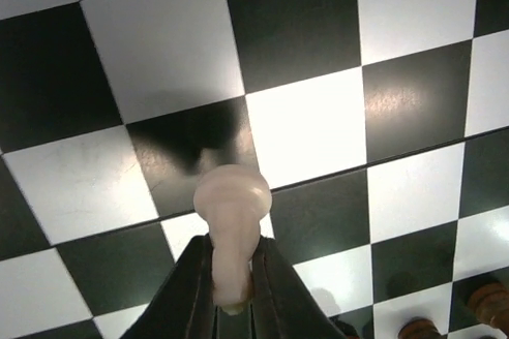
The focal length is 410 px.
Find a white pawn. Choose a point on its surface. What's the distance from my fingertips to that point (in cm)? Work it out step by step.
Where the fingertips would meet: at (235, 261), depth ≈ 9.5 cm
White pawn: at (232, 195), depth ≈ 9.4 cm
Ahead = object depth - fingertip depth = 9.4 - 9.5 = -0.1 cm
Right of the fingertips ≈ -0.1 cm
Down from the fingertips ≈ -1.6 cm
Distance = sqrt(ahead^2 + right^2 + down^2) = sqrt((-0.1)^2 + (-0.1)^2 + (-1.6)^2) = 1.6 cm
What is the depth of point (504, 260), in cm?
15.1
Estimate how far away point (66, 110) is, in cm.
9.8
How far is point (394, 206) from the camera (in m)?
0.129
